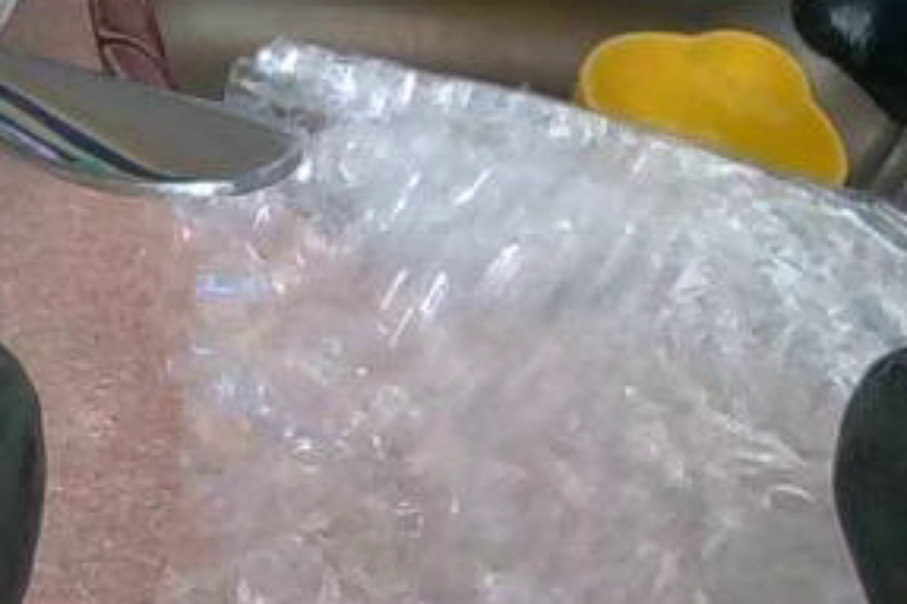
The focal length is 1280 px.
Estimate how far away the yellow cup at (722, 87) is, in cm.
51.3
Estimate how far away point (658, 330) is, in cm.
14.8
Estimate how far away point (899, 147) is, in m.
0.247
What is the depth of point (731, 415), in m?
0.144
